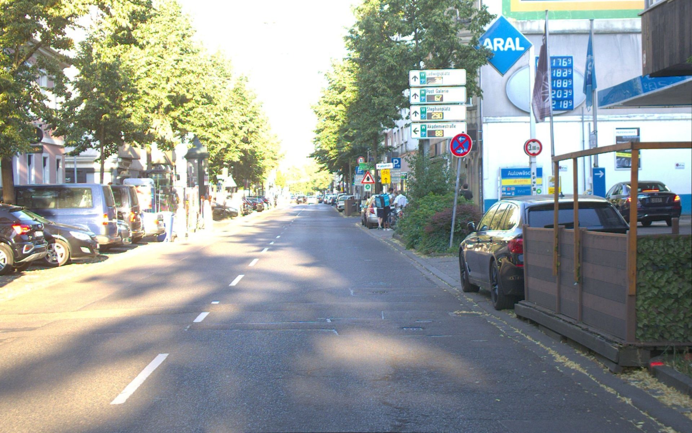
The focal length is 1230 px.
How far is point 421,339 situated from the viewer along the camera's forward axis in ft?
43.5

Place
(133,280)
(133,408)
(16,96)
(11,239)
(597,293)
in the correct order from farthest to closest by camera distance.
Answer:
(16,96) → (11,239) → (133,280) → (597,293) → (133,408)

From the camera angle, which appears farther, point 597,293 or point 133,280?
point 133,280

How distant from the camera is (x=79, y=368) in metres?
11.2

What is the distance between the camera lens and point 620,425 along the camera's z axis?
325 inches

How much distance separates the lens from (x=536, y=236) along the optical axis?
14.7 m

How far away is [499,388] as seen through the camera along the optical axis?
9920 millimetres

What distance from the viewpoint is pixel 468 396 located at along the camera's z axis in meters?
9.50

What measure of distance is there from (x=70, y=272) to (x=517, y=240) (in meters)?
13.6

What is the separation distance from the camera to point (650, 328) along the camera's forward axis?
10.1 m

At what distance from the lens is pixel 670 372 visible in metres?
9.63

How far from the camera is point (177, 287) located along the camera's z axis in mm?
21343

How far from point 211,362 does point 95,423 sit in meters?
3.07

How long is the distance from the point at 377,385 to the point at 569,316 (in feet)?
11.8

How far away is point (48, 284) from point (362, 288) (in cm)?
639

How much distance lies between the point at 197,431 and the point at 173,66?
48649 mm

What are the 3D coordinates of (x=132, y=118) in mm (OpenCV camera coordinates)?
(-7517, -3299, 43989)

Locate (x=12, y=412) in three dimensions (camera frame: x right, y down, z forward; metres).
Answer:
(-2.41, 1.45, 8.99)

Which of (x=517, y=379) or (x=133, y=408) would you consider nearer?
(x=133, y=408)

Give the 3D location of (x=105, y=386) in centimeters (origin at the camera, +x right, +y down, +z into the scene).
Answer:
(-193, 140, 1001)

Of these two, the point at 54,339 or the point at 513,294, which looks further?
the point at 513,294

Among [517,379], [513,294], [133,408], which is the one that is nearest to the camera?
[133,408]

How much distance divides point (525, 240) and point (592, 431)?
750 cm
